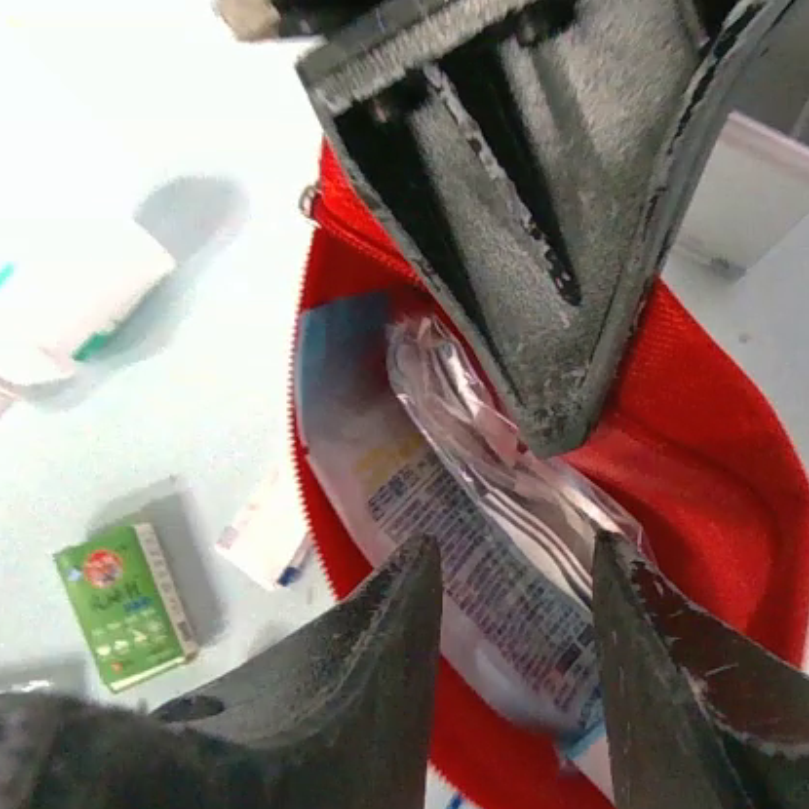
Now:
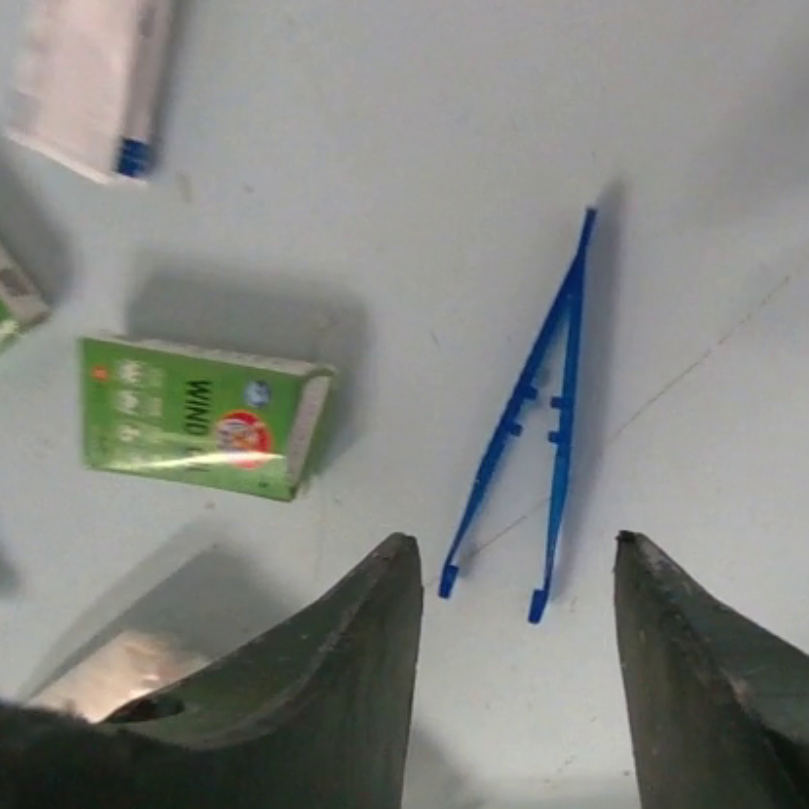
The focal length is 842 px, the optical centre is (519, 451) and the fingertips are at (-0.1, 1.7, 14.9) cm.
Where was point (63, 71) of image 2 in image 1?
[258, 520]
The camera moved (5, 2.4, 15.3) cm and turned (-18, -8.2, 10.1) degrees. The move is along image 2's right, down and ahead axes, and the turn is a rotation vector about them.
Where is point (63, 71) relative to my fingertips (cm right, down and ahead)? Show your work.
In image 1: (258, 520)
Lens distortion: small
With the camera's turn undone = (258, 520) rotated by (18, 8.2, -10.1) degrees = (375, 289)
Shift in x = 375 - 63 = 312 px
Pixels from centre = 375 - 519 = -144 px
Depth = (focal length * move right - pixels from centre * move ahead) / shift = (842 * 5 - (-144) * 15.3) / 312 = (4210 - (-2203.2)) / 312 = 6413.2 / 312 = 20.6 cm
Right of the camera: about -11.4 cm
Down from the camera: about -9.4 cm
Offset = (right, down, depth) - fingertips = (-11.4, -9.4, 20.6) - (-0.1, 1.7, 14.9) = (-11.3, -11.1, 5.7) cm
Between the fingers? no
